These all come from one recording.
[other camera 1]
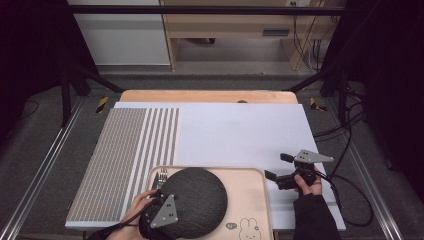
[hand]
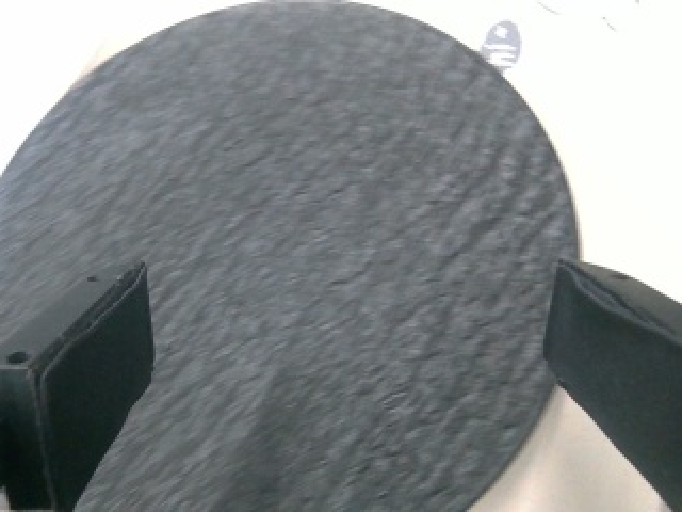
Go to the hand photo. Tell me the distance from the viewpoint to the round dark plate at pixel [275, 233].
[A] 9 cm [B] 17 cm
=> [B]
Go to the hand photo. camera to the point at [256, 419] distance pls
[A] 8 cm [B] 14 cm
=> [B]
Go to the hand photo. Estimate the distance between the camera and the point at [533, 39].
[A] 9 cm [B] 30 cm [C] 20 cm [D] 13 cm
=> [C]
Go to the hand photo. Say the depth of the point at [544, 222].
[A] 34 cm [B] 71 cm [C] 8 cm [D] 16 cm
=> [D]
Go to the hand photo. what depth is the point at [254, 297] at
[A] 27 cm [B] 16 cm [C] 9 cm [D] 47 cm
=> [B]
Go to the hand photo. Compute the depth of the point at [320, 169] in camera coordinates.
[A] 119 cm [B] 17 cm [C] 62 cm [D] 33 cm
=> [B]
